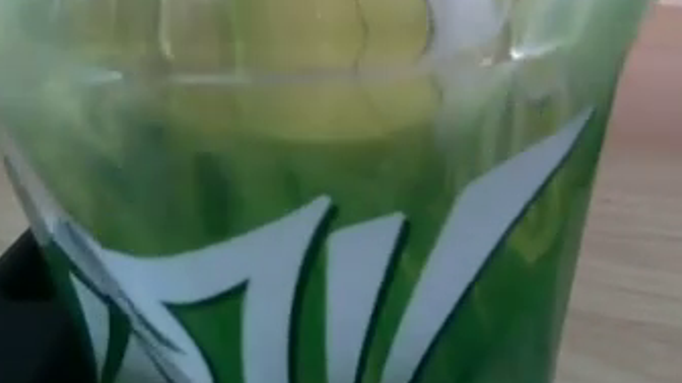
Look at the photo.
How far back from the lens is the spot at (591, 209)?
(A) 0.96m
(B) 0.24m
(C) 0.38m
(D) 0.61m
(B) 0.24m
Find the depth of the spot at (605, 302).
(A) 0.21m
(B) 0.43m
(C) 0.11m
(A) 0.21m
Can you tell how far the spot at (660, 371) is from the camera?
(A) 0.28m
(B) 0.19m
(B) 0.19m
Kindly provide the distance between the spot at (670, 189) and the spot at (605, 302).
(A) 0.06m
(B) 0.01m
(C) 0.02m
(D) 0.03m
(A) 0.06m
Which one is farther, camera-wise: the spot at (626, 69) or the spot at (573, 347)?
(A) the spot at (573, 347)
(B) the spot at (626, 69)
(B) the spot at (626, 69)
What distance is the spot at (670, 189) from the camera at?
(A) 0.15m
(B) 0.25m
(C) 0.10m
(B) 0.25m
